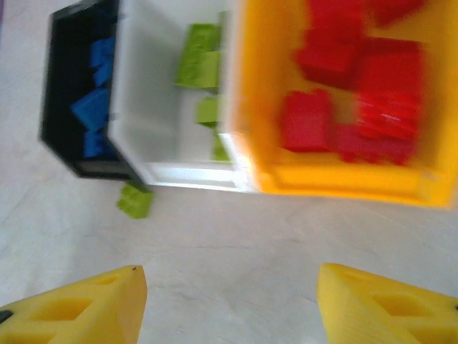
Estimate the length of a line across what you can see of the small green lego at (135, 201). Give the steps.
Actual size ≈ 3.5 cm
Opposite edges: (120, 196), (150, 207)
Apparent size = √((150 − 120)² + (207 − 196)²) = 32 px
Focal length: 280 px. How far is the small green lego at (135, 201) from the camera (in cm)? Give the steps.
Depth = focal length × actual size / apparent size = 280 × 3.5 / 32 = 30.6 cm
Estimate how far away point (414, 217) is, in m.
0.193
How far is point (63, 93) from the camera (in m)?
0.314
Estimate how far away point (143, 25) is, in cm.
25.4
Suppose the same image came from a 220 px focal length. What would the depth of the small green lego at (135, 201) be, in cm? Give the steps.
Depth = focal length × actual size / apparent size = 220 × 3.5 / 32 = 24.1 cm
